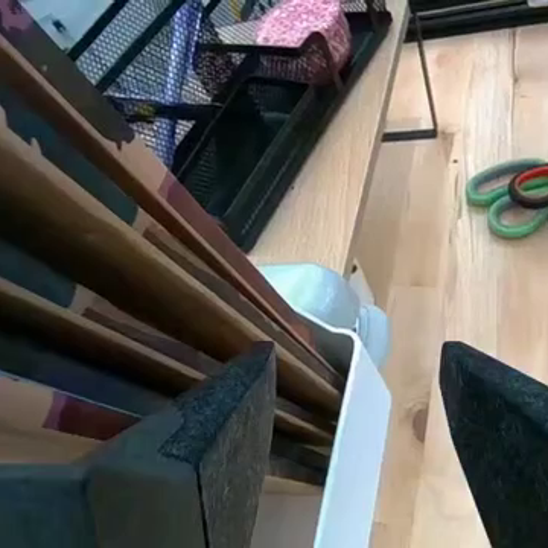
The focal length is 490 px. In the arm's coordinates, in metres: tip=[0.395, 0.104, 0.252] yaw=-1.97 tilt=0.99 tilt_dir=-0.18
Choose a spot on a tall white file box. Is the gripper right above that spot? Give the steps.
Tall white file box: at (360, 398)
Where the gripper would land: (463, 527)
Gap right in the image: about -0.016 m
Gap up in the image: about 0.017 m
Image right, in the arm's axes = (cos(yaw), sin(yaw)) = (cos(-1.97), sin(-1.97)) = (-0.389, -0.921)
Image up, in the arm's axes = (-sin(yaw), cos(yaw)) = (0.921, -0.389)
Move = gap right * image right + gap up * image up = -0.016 * (-0.389, -0.921) + 0.017 * (0.921, -0.389) = (0.022, 0.008) m
New position = tip + move = (0.395, 0.104) + (0.022, 0.008) = (0.417, 0.112) m
Length of the move = sqrt(0.022^2 + 0.008^2) = 0.023 m
Lined up (within 0.02 m)? 0.023 >= 0.02, so no
